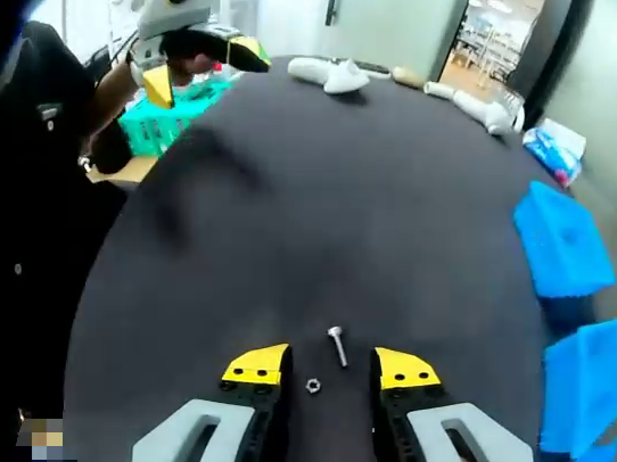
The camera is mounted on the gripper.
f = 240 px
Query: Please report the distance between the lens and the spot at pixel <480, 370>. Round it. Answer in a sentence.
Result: The depth is 12 centimeters.
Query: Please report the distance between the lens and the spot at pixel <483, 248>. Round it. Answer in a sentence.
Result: The depth is 18 centimeters.
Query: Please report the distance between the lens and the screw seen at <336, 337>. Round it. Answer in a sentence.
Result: The depth is 13 centimeters.
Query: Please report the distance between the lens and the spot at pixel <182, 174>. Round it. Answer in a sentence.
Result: The depth is 21 centimeters.
